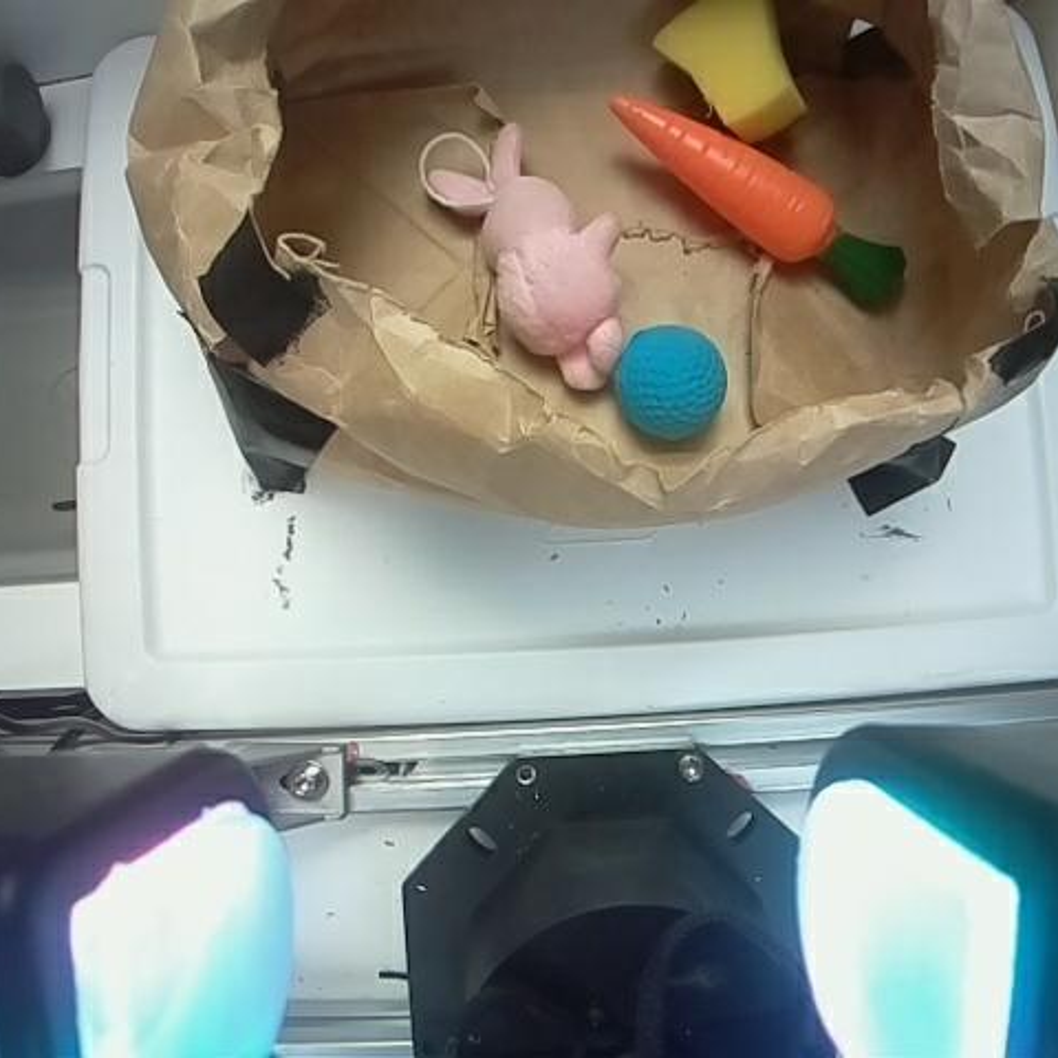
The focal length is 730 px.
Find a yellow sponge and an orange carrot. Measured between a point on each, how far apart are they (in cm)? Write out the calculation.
Yellow sponge: at (724, 42), depth ≈ 25.4 cm
Orange carrot: at (759, 197), depth ≈ 26.3 cm
Offset in the image plane ≈ 5.7 cm
Depth offset = 26.3 − 25.4 = 0.9 cm
Distance = √(offset in the image plane² + depth offset²) = √(5.7² + 0.9²) = 5.8 cm
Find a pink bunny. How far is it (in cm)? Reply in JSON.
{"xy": [558, 285], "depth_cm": 25.4}
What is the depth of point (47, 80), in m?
0.315
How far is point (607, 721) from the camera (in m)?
0.283
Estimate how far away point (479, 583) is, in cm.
28.7
